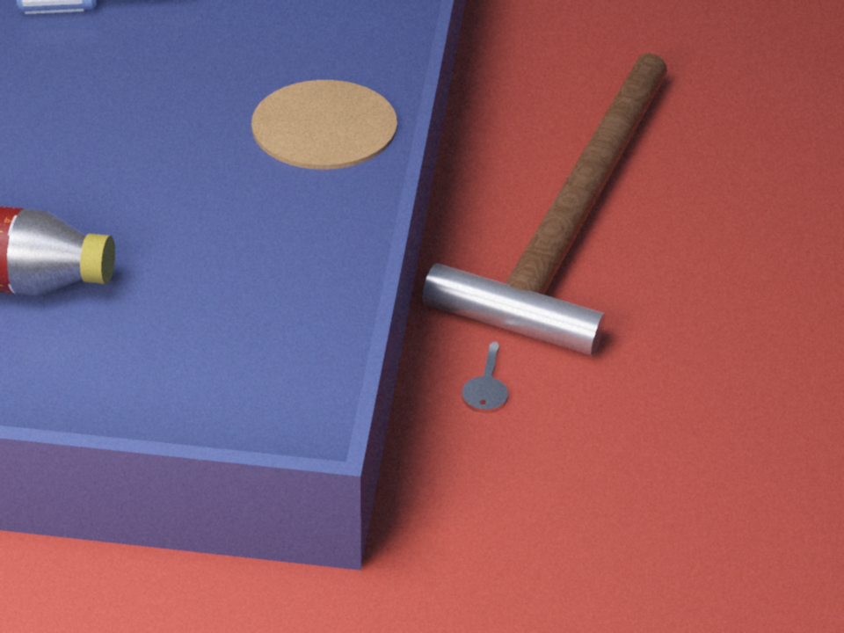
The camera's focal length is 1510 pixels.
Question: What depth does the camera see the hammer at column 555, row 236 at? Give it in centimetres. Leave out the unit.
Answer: 96.0

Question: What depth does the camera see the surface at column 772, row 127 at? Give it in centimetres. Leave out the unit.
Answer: 109.6

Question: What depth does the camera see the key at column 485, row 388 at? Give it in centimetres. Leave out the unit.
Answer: 88.9

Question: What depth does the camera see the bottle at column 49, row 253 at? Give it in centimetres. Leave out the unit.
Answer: 90.6

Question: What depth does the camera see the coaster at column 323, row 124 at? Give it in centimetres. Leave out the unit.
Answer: 107.3

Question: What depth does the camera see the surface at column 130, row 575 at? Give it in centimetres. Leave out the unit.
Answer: 78.7

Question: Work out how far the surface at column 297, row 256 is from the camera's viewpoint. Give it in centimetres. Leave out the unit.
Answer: 97.3

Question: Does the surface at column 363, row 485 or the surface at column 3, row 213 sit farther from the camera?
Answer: surface at column 3, row 213

